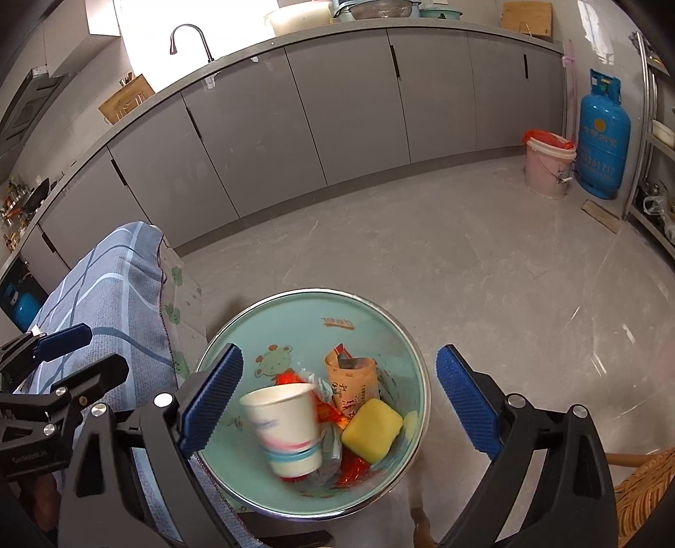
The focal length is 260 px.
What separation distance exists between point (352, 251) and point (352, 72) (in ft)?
2.324

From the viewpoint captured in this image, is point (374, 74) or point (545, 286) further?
point (374, 74)

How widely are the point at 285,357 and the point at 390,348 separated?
150 mm

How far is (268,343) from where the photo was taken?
30.0 centimetres

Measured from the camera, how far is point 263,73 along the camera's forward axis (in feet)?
2.331

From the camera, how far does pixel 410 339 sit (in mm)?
202

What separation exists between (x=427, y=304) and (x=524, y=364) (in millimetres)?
315

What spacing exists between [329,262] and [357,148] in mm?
519

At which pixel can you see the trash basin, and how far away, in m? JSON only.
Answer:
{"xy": [295, 307], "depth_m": 0.278}

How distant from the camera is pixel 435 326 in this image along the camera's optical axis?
63.0 cm

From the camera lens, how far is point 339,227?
101.1 centimetres

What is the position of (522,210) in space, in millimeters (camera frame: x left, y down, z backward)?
(-748, -274, -840)

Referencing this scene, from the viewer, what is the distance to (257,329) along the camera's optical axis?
27.7 cm

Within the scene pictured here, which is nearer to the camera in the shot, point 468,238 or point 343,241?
point 468,238

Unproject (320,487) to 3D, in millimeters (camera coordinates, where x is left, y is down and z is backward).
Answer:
(20, 242, -227)

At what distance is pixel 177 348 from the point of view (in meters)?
0.334

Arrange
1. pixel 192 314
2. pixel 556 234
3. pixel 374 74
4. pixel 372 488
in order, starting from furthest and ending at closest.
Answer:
pixel 374 74 > pixel 556 234 > pixel 192 314 > pixel 372 488

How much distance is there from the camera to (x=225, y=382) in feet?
0.301
